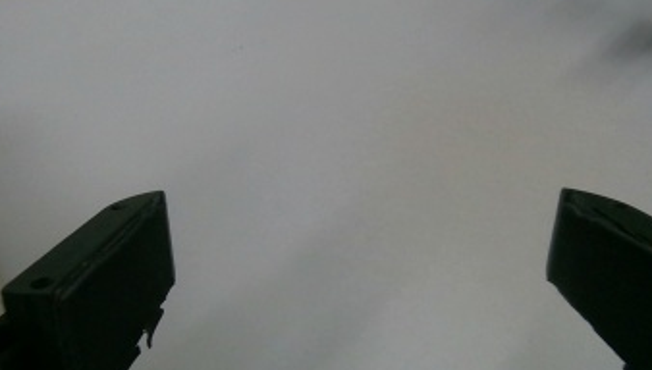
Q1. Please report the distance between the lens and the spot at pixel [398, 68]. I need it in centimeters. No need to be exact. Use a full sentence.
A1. Along the camera's viewing axis, the spot at pixel [398, 68] is 30 cm out.

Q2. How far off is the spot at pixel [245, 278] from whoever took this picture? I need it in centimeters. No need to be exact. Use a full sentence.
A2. In camera coordinates, the spot at pixel [245, 278] has a depth of 19 cm.

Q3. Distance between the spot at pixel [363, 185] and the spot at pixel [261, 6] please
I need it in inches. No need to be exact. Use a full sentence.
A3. The spot at pixel [261, 6] lies at a distance from the spot at pixel [363, 185] of about 8 in.

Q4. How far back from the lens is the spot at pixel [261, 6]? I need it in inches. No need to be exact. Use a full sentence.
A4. The distance from the camera to the spot at pixel [261, 6] is 13 in.

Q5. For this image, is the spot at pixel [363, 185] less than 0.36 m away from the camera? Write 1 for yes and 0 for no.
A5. 1

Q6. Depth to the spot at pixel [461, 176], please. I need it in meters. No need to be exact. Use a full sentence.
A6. Looking through the camera, the spot at pixel [461, 176] is about 0.24 m away.

